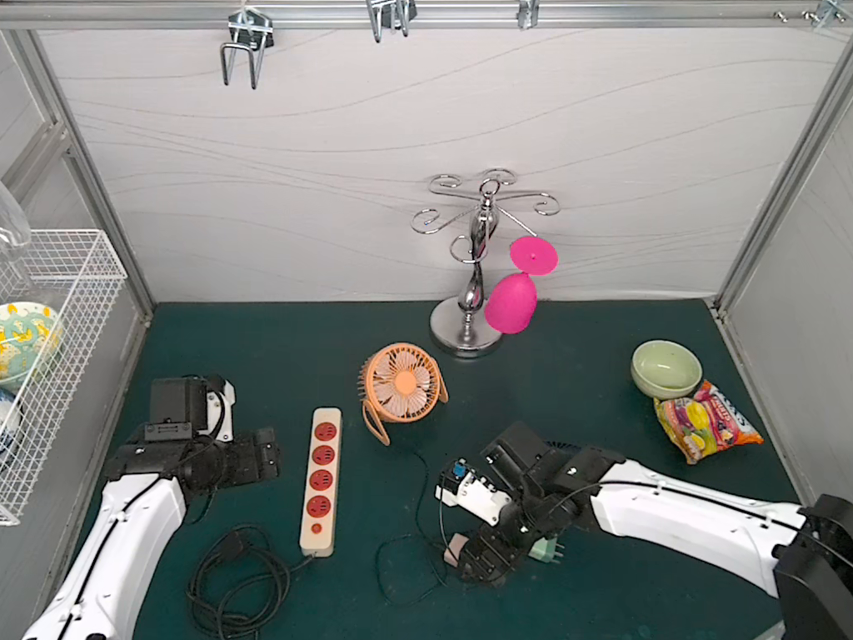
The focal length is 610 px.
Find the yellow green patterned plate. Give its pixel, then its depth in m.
(7, 342), 0.723 m
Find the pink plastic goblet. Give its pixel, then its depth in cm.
(511, 307), 101.7 cm
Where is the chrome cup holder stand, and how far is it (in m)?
(462, 327), 1.189 m
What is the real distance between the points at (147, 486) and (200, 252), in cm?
71.4
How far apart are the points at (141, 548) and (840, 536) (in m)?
0.57
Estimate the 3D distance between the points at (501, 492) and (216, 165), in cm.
70.8
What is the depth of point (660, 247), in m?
1.18
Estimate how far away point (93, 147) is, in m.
1.00
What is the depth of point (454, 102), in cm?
94.9
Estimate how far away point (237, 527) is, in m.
0.91
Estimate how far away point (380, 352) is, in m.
1.00
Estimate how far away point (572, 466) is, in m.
0.65
